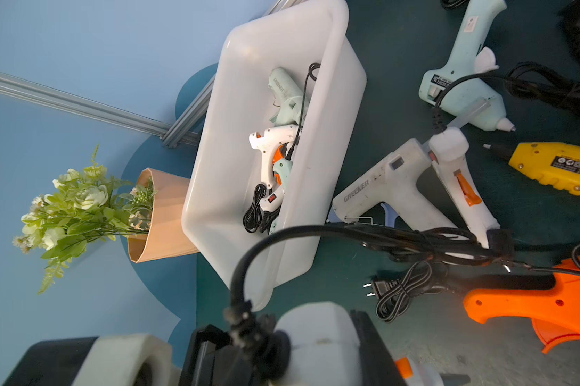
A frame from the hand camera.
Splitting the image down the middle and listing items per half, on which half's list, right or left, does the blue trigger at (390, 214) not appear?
left

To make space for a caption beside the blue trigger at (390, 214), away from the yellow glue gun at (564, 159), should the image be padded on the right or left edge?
left

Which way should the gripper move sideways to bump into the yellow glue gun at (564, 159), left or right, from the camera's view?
right

